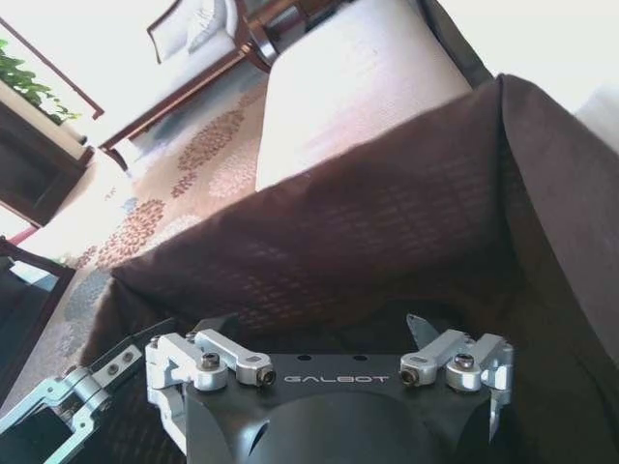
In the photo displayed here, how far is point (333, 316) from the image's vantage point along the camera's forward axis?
454mm

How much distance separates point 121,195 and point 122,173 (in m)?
0.432

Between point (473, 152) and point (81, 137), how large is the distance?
4.964 meters

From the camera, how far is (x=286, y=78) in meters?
1.143

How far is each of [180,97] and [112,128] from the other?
2.021 ft

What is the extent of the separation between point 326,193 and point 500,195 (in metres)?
0.138

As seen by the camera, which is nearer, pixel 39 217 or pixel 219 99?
pixel 219 99

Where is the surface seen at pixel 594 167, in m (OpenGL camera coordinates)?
(0.145, 0.034, -0.188)

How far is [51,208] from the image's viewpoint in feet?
11.462

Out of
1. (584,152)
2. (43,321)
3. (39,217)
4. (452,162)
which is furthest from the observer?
(39,217)

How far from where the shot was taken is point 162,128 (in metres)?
3.295

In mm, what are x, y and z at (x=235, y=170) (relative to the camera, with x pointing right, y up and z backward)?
(-365, 339, -1993)

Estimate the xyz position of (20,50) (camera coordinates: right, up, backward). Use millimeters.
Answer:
(-2828, 1838, -3743)

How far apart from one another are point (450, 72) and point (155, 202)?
2020mm

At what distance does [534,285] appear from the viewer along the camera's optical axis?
333 millimetres

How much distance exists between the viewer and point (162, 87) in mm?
2678

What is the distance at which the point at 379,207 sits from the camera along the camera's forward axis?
12.74 inches

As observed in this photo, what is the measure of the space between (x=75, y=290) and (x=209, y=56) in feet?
5.623

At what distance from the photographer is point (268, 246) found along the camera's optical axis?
14.64 inches

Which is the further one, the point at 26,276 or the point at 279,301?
the point at 26,276

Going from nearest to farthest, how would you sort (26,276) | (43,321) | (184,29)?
1. (43,321)
2. (26,276)
3. (184,29)

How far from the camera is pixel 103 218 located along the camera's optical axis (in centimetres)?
273.0

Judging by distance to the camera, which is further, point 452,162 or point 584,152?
point 452,162
